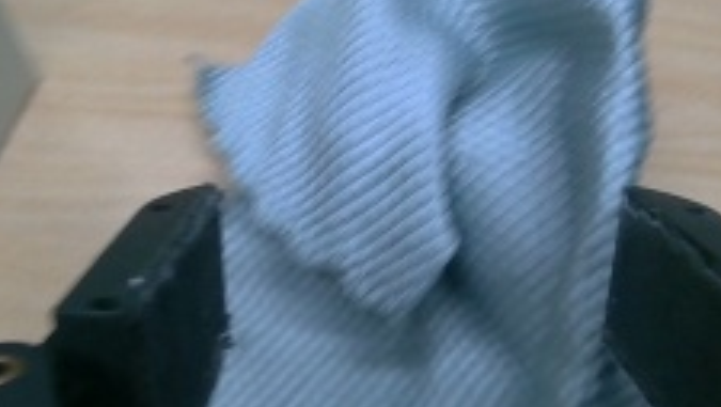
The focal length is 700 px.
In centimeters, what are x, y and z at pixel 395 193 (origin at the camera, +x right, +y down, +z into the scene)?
(0.7, -0.2, 14.1)

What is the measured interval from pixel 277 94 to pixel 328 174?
3.4 cm

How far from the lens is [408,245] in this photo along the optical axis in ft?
0.46

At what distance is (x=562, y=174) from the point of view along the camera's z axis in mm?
140

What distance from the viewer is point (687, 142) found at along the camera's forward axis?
0.19 m

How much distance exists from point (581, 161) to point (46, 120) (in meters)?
0.14

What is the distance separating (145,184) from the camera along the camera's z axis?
0.571 feet

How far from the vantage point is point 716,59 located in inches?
8.03

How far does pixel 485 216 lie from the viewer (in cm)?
14.3

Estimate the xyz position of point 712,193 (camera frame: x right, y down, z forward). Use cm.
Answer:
(9.0, -0.2, 17.7)

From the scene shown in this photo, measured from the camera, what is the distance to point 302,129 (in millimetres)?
157

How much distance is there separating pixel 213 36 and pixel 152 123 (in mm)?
35

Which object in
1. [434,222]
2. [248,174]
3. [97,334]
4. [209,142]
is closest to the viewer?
[97,334]

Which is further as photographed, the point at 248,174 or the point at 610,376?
the point at 248,174

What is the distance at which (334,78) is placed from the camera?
15.2 centimetres

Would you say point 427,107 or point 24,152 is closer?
point 427,107

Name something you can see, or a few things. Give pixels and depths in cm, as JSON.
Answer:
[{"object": "cloth", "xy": [453, 251], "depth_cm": 13.7}]

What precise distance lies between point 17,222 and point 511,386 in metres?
0.12
